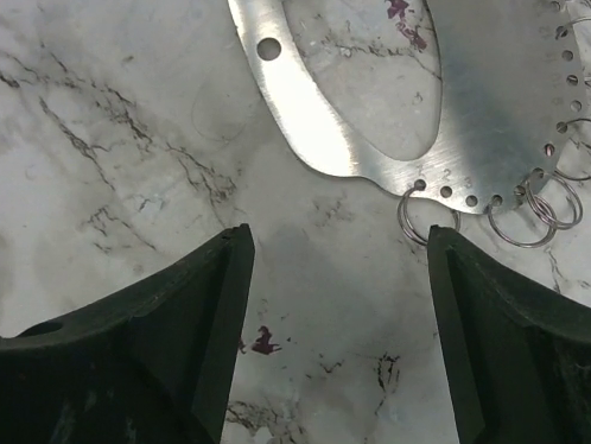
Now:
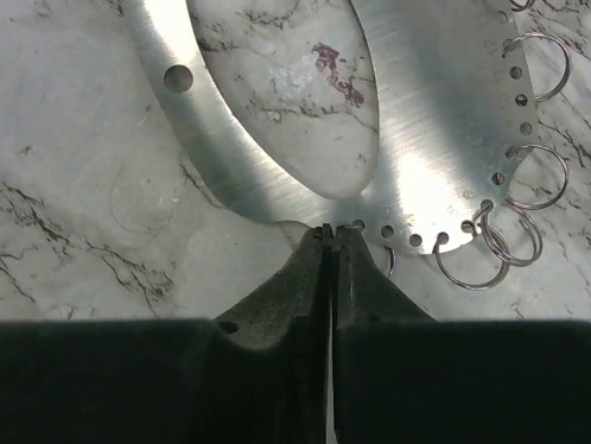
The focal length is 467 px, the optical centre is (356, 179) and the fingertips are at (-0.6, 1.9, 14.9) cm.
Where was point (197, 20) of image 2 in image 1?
out of view
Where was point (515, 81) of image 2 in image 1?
[567, 62]
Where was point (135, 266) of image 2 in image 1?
[206, 169]
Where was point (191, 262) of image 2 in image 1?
[255, 172]
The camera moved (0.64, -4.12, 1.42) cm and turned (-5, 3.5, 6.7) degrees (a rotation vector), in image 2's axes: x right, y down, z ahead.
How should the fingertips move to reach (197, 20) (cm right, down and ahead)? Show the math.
Match in image 1: out of view, so can't triangulate
Estimated depth ≈ 15.8 cm
Right of the camera = (x − centre x) × depth / focal length = (197 − 356) × 15.8 / 467 = -5.4 cm
Down from the camera = (y − centre y) × depth / focal length = (20 − 179) × 15.8 / 467 = -5.4 cm
From the fingertips = (right, down, depth) − fingertips = (-5.4, -5.4, 15.8) − (-0.6, 1.9, 14.9) = (-4.8, -7.3, 0.9) cm
Is that point where the fingertips would close? no
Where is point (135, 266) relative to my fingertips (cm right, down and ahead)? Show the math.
Match in image 1: (206, 169)
Lens distortion: small
With the camera's turn undone = (206, 169) rotated by (5, -3.5, -6.7) degrees = (171, 147)
Parallax in y = 147 − 266 = -119 px
Pixels from centre = 147 − 179 = -32 px
Depth = (focal length × move down − pixels from centre × move ahead) / parallax = (467 × (-4.12) − (-32) × 1.42) / (-119) = (-1924.04 − (-45.44)) / (-119) = -1878.6 / (-119) = 15.8 cm
Right of the camera = (x − centre x) × depth / focal length = (135 − 356) × 15.8 / 467 = -7.5 cm
Down from the camera = (y − centre y) × depth / focal length = (266 − 179) × 15.8 / 467 = 2.9 cm
From the fingertips = (right, down, depth) − fingertips = (-7.5, 2.9, 15.8) − (-0.6, 1.9, 14.9) = (-6.9, 1.0, 0.9) cm
Is that point where the fingertips would close? no
